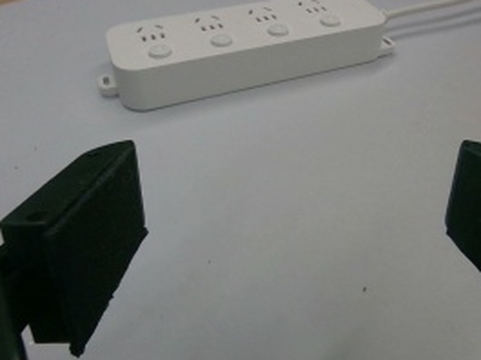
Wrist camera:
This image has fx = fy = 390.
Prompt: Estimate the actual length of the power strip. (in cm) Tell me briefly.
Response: Around 19.6 cm, longest side.

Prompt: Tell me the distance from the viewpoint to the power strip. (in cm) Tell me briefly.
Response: That's 26.3 cm.

